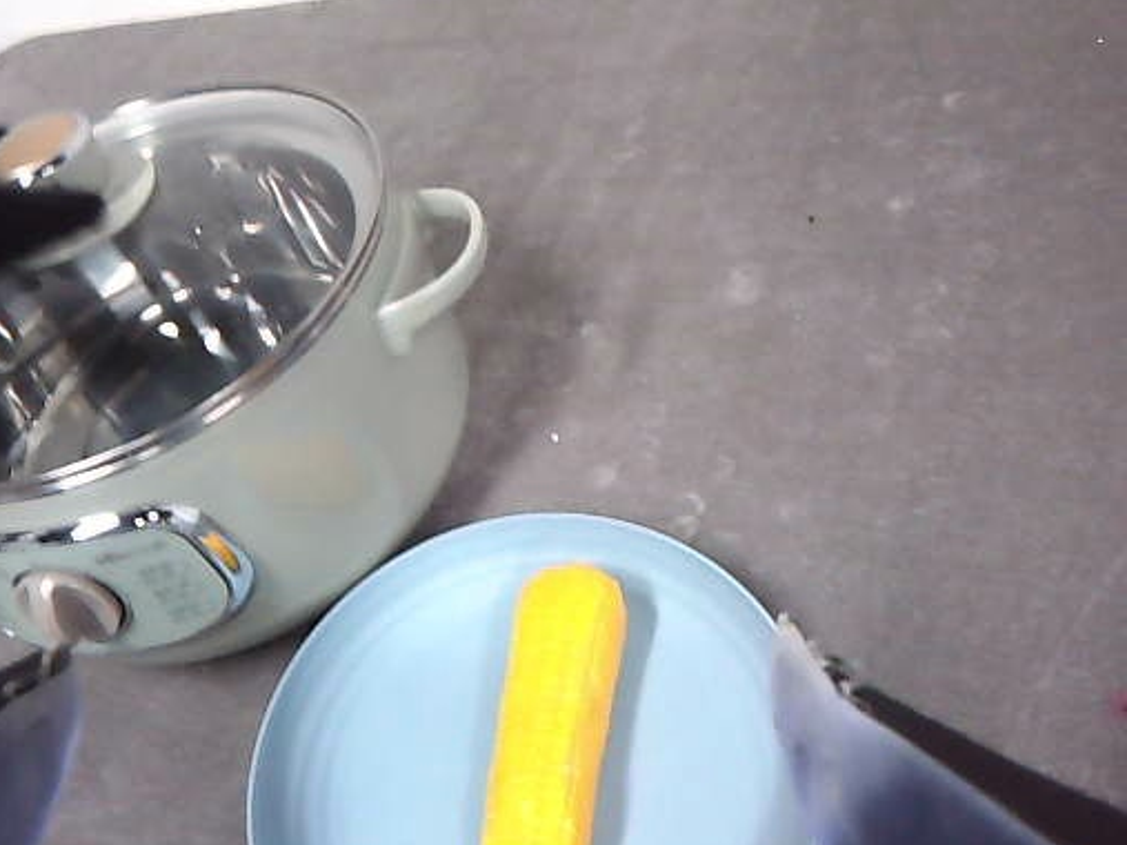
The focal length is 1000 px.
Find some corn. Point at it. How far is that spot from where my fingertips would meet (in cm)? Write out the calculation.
Where the fingertips would meet: at (432, 670), depth ~ 13.4 cm
Corn: at (554, 752), depth ~ 32.8 cm
Ahead = object depth - fingertip depth = 32.8 - 13.4 = 19.4 cm
Right of the fingertips ~ 4.0 cm
Down from the fingertips ~ 6.4 cm
Distance = sqrt(ahead**2 + right**2 + down**2) = sqrt(19.4**2 + 4.0**2 + 6.4**2) = 20.8 cm
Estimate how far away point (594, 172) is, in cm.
58.4
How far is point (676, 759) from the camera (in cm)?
35.0
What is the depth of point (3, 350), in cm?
46.8
